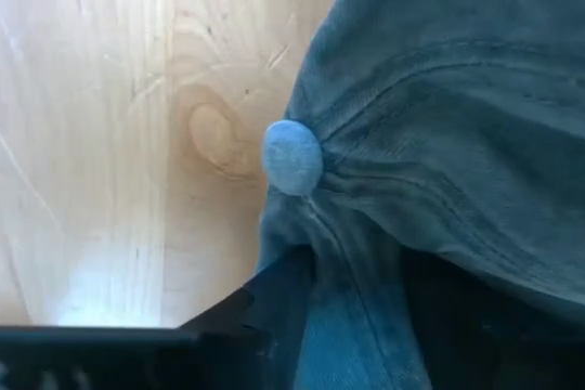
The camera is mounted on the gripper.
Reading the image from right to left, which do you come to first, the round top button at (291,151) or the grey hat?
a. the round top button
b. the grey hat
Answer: b. the grey hat
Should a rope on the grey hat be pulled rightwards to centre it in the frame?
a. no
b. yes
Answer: a. no
